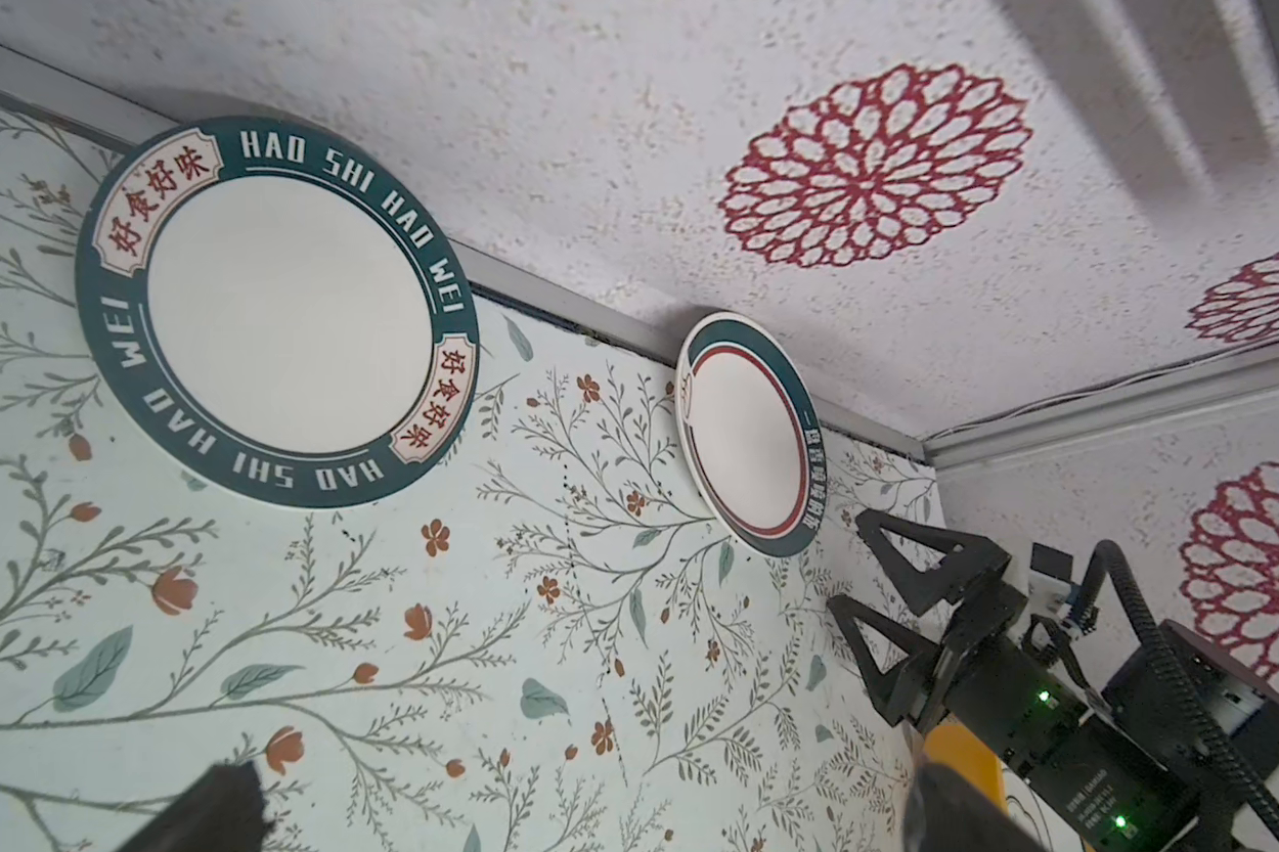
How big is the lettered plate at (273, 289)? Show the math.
Actual size ~ 17.4 cm
Opposite edges: (152, 439), (404, 187)
Size in the image = sqrt((404 - 152)**2 + (439 - 187)**2) = 356 px
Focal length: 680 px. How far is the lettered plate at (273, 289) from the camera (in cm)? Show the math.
Depth = focal length * actual size / size in the image = 680 * 17.4 / 356 = 33.2 cm
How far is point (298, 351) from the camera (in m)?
0.330
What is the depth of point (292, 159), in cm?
33.9
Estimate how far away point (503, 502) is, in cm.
38.1
